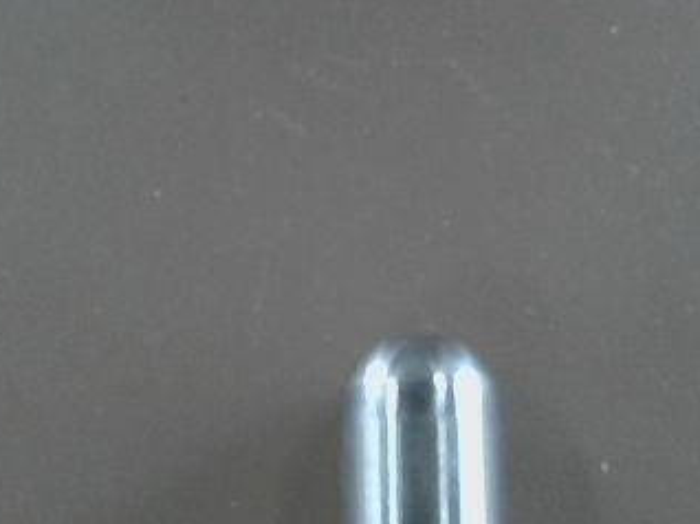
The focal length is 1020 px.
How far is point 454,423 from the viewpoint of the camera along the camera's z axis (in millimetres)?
153

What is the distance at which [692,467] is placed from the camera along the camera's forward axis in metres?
0.157

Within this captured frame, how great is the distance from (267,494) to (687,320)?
0.072m

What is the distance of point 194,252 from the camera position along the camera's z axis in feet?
0.553

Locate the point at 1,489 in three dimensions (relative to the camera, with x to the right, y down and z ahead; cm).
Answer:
(-5.6, 3.7, 16.3)

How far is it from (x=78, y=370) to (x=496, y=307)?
0.068 m

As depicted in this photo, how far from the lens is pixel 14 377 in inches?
6.54

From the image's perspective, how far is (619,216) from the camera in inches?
6.53

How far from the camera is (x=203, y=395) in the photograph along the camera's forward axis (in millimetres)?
164

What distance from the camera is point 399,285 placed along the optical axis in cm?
16.6

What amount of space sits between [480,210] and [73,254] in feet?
0.221

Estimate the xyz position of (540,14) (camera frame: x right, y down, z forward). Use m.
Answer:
(0.032, -0.041, 0.174)

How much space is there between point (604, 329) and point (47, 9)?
0.108m

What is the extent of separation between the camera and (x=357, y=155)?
0.170 meters

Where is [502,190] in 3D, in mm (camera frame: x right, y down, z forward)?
(25, -12, 168)

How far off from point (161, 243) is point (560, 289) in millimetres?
65

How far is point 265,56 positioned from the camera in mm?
175

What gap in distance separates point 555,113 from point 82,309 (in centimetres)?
8.4
